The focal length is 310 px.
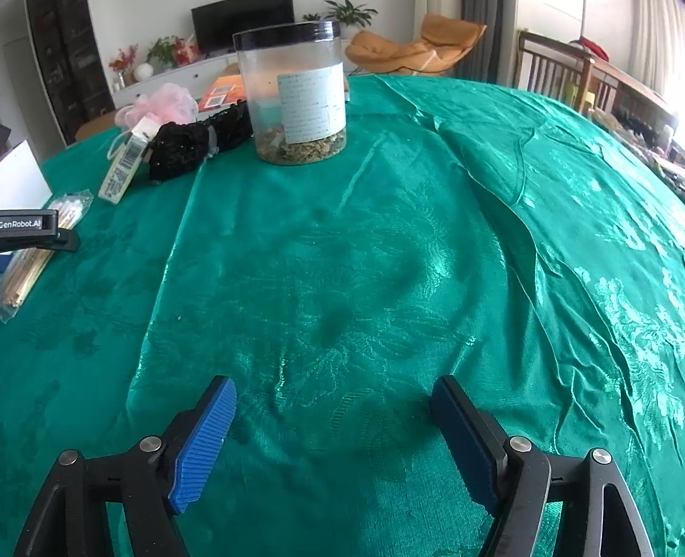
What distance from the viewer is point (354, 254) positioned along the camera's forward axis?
0.17 metres

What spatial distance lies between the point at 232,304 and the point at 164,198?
143 mm

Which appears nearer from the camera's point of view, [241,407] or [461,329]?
[241,407]

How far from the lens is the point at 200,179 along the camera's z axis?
23.6 cm

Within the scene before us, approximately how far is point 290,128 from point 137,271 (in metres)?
0.15

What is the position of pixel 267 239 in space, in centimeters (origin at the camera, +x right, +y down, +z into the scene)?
(-4.3, -2.3, 17.8)

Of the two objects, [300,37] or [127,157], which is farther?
[127,157]

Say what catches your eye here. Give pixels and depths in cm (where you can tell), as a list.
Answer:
- swab bag (31,262)
- tissue pack (124,165): 20.9 cm
- jar (296,94): 19.6 cm

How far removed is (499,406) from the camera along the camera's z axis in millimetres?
107

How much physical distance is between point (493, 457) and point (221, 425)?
0.280 feet

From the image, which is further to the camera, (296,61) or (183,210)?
(183,210)

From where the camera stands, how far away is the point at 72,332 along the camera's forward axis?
13.6cm

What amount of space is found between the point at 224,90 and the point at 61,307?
14.15 inches

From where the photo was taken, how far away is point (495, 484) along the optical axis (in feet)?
0.19

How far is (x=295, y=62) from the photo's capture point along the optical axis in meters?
0.18

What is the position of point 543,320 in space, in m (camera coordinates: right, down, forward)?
(0.100, 0.019, 0.132)

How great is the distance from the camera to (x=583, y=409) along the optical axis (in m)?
0.10

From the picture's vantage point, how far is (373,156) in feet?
0.80
